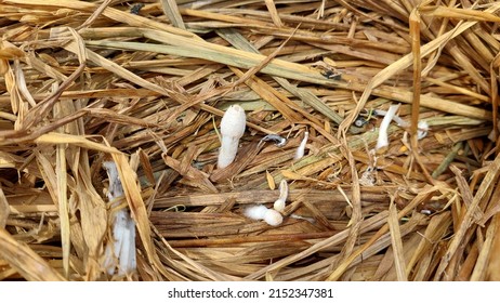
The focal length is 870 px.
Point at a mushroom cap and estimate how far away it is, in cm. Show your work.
Pixel: (234, 121)
Edges: (231, 136), (237, 105)
Size in pixels = √((237 - 231)² + (136 - 105)²) = 32 px
Real size ≈ 1.5 cm
Depth = focal length × real size / size in pixels = 870 × 1.5 / 32 = 40.8 cm
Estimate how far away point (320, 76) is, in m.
0.434
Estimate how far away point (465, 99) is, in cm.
44.6
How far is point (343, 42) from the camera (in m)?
0.438
